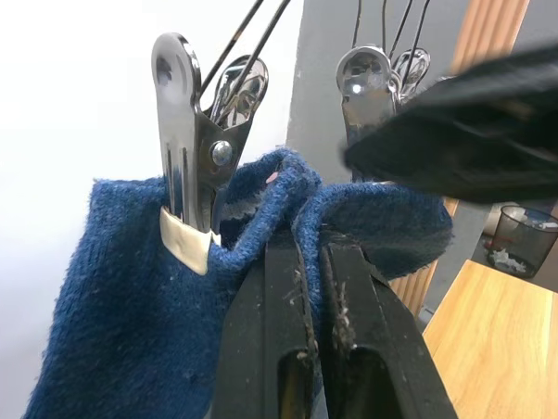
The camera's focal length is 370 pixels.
depth of point (91,298) = 10cm
the silver metal clip at (187,136) camera range = 8cm
